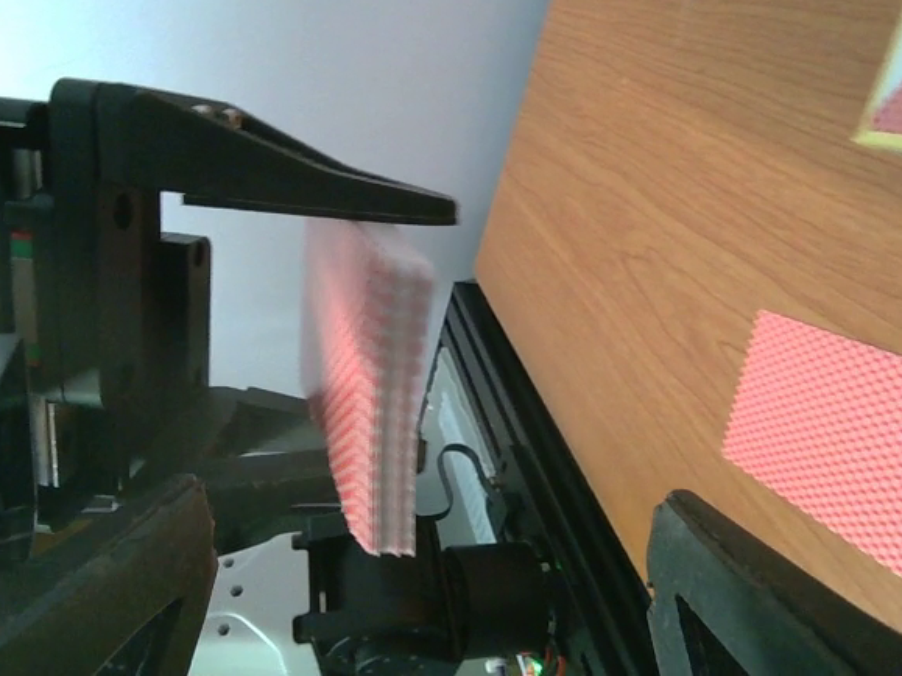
the red-backed card at pixel (828, 419) lateral offset:
13.3 cm right
the red-backed card at pixel (828, 419) camera depth:
20.5 cm
